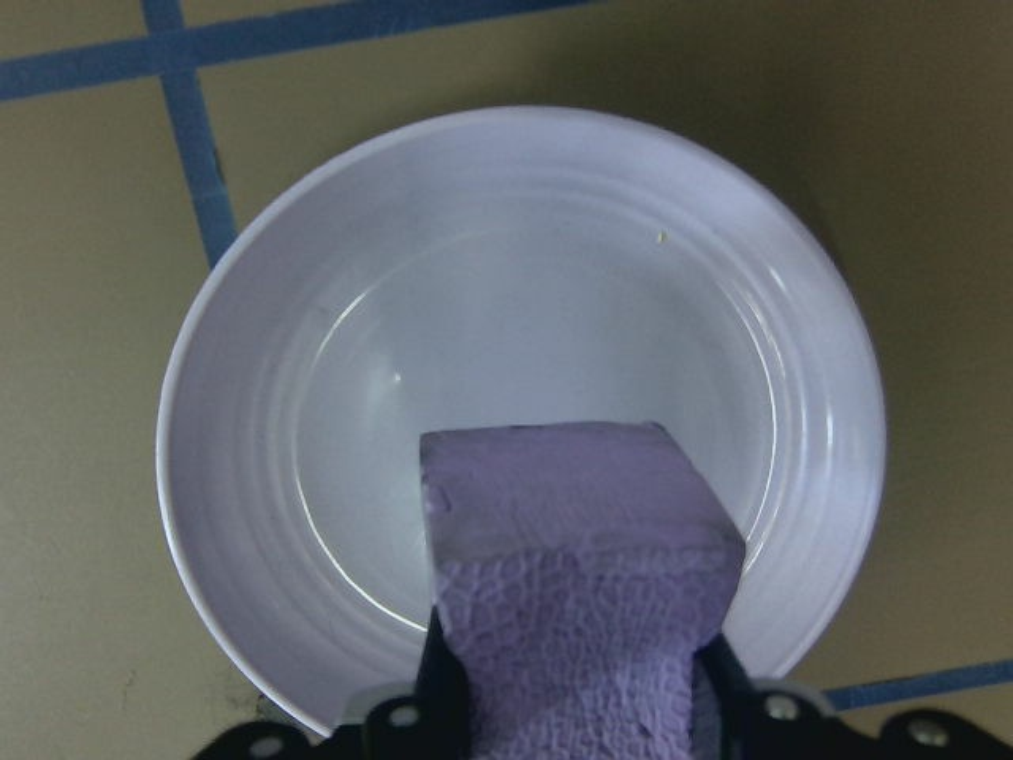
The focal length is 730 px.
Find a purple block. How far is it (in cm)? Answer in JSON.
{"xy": [589, 553], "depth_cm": 12.3}
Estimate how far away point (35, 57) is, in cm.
18.6
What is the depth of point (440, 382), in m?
0.212
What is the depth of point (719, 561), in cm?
12.5
